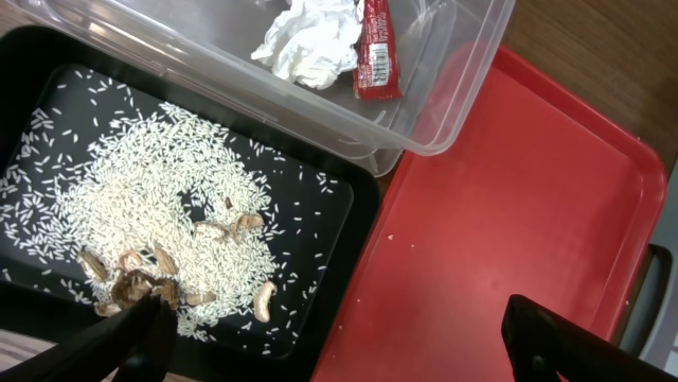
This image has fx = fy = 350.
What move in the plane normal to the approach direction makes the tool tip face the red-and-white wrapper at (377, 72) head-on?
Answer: 3.1cm to the right, 3.6cm up
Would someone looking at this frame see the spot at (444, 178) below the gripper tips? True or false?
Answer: false
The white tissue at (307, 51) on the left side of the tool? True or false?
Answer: true
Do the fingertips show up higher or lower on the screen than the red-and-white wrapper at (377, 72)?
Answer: lower
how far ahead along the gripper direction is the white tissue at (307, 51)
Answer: about 21.1cm
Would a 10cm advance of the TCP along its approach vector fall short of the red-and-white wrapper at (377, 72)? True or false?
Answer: true
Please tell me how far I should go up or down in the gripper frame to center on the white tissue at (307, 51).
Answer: 5.3cm up
